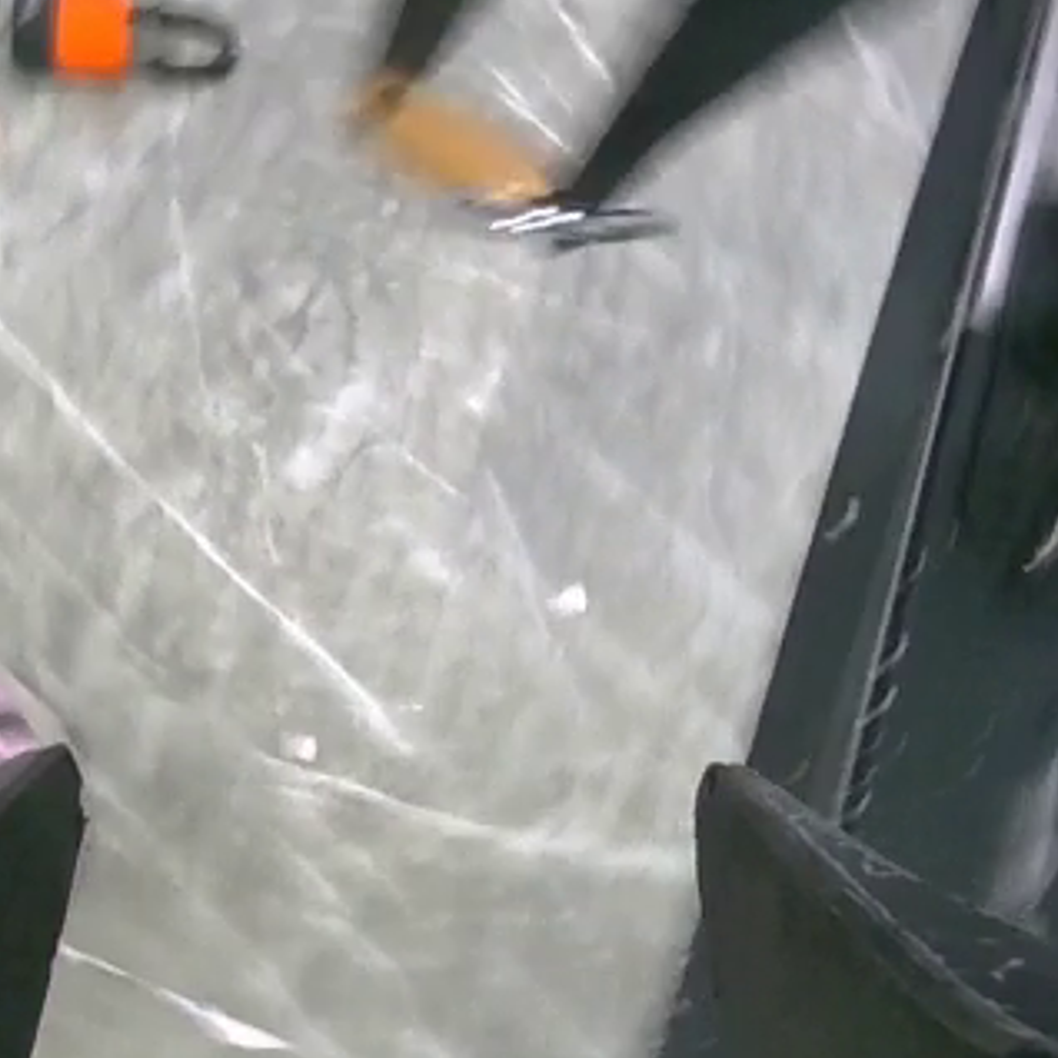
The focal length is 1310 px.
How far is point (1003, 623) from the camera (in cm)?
47.0
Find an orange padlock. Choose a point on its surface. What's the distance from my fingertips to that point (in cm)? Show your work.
Where the fingertips would meet: at (383, 788), depth ≈ 14.9 cm
Orange padlock: at (81, 28), depth ≈ 47.5 cm
Ahead = object depth - fingertip depth = 47.5 - 14.9 = 32.6 cm
Right of the fingertips ≈ -12.4 cm
Down from the fingertips ≈ -24.0 cm
Distance = √(ahead² + right² + down²) = √(32.6² + (-12.4)² + (-24.0)²) = 42.3 cm
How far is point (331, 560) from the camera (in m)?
0.434
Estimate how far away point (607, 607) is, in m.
0.446
